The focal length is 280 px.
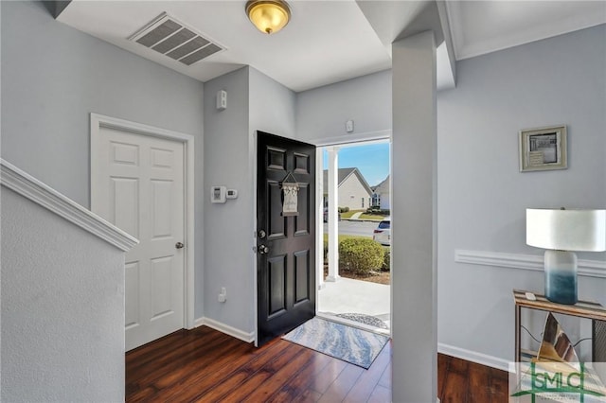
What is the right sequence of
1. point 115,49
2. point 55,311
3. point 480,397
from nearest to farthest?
point 55,311 → point 480,397 → point 115,49

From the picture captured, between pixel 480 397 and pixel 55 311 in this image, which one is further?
pixel 480 397

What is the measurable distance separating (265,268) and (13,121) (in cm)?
205

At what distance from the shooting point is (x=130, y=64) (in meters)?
2.40

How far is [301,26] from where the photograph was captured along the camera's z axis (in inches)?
80.0

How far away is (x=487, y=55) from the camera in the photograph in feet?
7.25

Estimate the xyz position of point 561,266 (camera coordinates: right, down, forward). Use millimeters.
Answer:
(1637, 410, 1755)

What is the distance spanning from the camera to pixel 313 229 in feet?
10.5

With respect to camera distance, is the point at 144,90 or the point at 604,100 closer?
the point at 604,100

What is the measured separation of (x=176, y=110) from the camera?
2.74 m

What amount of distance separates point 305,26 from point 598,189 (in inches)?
90.7

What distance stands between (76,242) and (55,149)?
131 cm

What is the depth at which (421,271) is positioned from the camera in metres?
1.58

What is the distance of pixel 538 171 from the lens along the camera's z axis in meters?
2.03

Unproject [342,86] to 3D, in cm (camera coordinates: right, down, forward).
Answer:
(42, -122, 294)

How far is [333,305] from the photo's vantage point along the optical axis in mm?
3668

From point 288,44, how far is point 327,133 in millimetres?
1018

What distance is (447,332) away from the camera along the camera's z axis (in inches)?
93.3

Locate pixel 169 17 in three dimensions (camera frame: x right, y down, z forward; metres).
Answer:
(-0.93, -1.28, 1.92)

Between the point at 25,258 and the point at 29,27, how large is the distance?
1807 mm

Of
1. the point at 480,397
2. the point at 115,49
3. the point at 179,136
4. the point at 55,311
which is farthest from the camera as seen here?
the point at 179,136

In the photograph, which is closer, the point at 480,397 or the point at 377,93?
the point at 480,397

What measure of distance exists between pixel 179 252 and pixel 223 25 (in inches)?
83.1
